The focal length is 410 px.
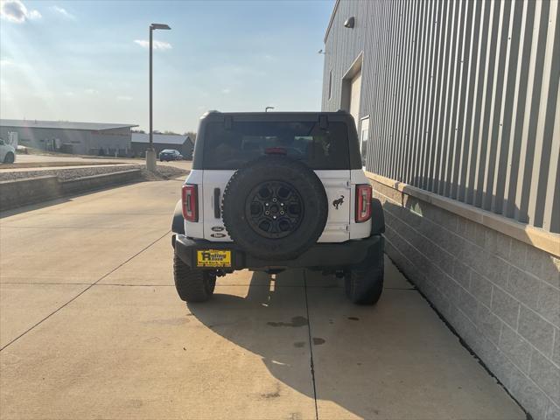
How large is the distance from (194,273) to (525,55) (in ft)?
11.1

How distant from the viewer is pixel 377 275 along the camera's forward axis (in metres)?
4.14

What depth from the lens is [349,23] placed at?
37.0 feet

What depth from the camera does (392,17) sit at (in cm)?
704

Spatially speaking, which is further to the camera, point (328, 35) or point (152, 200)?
point (328, 35)

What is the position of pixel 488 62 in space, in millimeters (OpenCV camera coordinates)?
(1735, -1226, 3439)

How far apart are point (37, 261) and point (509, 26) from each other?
20.7 ft

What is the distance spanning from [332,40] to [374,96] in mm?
9963

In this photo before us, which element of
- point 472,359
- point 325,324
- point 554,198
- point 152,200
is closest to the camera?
point 554,198

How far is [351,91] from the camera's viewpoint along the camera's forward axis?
13.1 meters

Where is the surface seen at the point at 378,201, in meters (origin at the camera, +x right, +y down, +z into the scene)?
(1.03, -0.09, 4.31)

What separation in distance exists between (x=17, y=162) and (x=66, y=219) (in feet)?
71.1

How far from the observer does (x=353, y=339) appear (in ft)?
12.0

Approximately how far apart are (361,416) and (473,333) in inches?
55.7

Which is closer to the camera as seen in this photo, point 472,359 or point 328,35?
point 472,359

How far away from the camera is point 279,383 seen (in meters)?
3.00

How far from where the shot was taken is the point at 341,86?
13625 millimetres

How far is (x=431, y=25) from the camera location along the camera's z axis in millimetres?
5016

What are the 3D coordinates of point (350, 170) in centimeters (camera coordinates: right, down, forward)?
(64, -36, 377)

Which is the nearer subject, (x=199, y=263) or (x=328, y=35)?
(x=199, y=263)

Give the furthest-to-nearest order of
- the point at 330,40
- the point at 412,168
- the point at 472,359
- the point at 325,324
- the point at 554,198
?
1. the point at 330,40
2. the point at 412,168
3. the point at 325,324
4. the point at 472,359
5. the point at 554,198

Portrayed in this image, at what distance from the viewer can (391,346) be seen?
356 cm

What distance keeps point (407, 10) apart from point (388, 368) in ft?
17.1
